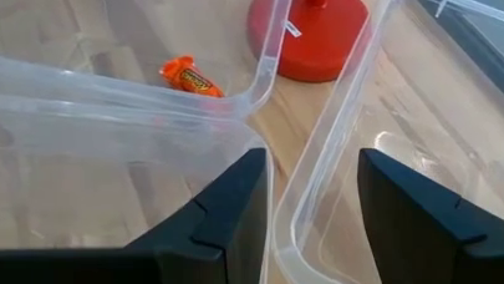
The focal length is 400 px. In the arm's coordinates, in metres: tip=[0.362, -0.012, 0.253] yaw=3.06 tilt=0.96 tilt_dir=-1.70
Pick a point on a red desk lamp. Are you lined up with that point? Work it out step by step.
Red desk lamp: pixel (329, 11)
Where the gripper would land if lowered straight down: (286, 260)
Gap right in the picture ≈ 0.063 m
Gap up in the picture ≈ 0.302 m
Picture right, in the arm's axes = (cos(yaw), sin(yaw)) = (cos(3.06), sin(3.06)) = (-0.997, 0.082)
Picture up, in the arm's axes = (-sin(yaw), cos(yaw)) = (-0.082, -0.997)
Move = gap right * picture right + gap up * picture up = 0.063 * (-0.997, 0.082) + 0.302 * (-0.082, -0.997) = (-0.088, -0.296) m
New position = tip + move = (0.362, -0.012) + (-0.088, -0.296) = (0.274, -0.308) m
Length of the move = sqrt((-0.088)^2 + (-0.296)^2) = 0.309 m
Lined up (within 0.02 m)? 0.309 >= 0.02, so no
